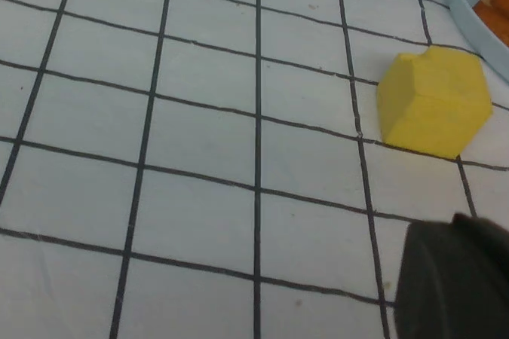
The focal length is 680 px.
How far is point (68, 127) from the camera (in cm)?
28.8
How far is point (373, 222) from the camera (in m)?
0.292
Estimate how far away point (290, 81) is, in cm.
34.7
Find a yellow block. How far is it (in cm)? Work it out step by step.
Location: (433, 101)
Edge pixels: (377, 87), (492, 113)
Size in the image = sqrt((492 - 377)^2 + (113 - 87)^2) = 118 px
Real size ≈ 5.7 cm
Distance = focal length * real size / size in the image = 680 * 5.7 / 118 = 32.8 cm
